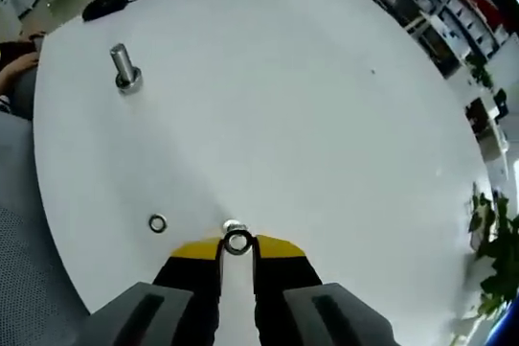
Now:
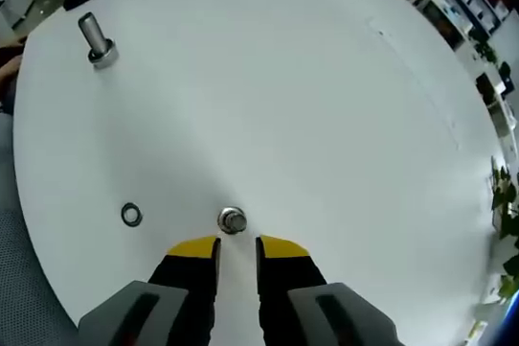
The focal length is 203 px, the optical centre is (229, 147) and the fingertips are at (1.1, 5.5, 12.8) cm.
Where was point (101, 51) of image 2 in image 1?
[128, 79]
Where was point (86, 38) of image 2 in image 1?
[116, 67]
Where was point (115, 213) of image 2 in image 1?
[143, 221]
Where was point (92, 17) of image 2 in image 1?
[124, 50]
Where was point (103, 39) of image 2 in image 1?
[132, 69]
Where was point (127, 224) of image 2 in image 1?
[154, 231]
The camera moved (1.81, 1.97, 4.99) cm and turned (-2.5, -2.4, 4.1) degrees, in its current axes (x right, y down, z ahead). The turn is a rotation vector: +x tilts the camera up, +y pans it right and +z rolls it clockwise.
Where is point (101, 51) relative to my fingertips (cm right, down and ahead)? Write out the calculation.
Match in image 1: (128, 79)
Lens distortion: too large to triangulate
Estimated depth ≈ 17.2 cm
Right of the camera ≈ -14.2 cm
Down from the camera ≈ -10.6 cm
From the fingertips = (right, down, depth) - fingertips = (-14.2, -10.6, 17.2) - (1.1, 5.5, 12.8) = (-15.3, -16.1, 4.4) cm
Would the fingertips close on that exact spot? no
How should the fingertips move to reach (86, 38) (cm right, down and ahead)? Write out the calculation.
Match in image 1: (116, 67)
Lens distortion: too large to triangulate
Estimated depth ≈ 15.1 cm
Right of the camera ≈ -15.1 cm
Down from the camera ≈ -11.4 cm
From the fingertips = (right, down, depth) - fingertips = (-15.1, -11.4, 15.1) - (1.1, 5.5, 12.8) = (-16.2, -16.9, 2.3) cm
Would the fingertips close on that exact spot? no
